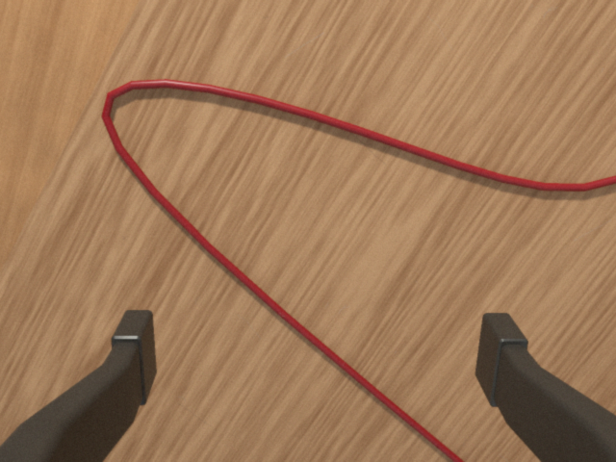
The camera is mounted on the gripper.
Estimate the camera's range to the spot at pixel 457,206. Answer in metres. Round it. about 0.29 m
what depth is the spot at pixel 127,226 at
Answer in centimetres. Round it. about 28 cm
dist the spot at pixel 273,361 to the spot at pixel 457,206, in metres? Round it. about 0.11 m
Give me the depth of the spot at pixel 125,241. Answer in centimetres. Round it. about 28 cm
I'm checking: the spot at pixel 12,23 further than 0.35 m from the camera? no
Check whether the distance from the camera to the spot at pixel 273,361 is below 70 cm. yes
